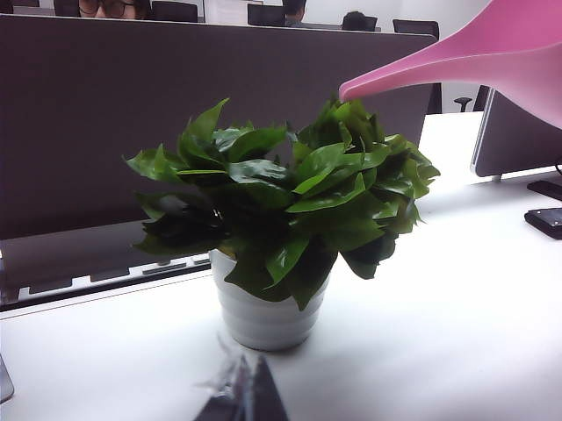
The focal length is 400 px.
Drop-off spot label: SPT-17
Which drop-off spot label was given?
The drop-off spot label is SPT-17.

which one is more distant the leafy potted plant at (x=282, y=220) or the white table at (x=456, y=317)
The white table

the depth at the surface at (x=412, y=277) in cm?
About 63.0 cm

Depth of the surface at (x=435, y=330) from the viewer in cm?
About 52.2 cm

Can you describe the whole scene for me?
A green plant in a white ribbed pot sits on a bright white surface, with a pink spout reaching over its leaves from the right. A dark panel stands behind it, and the tops of some people's heads and chairs show above the panel. A small dark object lies on the surface at the right edge.

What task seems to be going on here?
A plant seems to be getting watered.

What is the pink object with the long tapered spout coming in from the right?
Probably a watering can

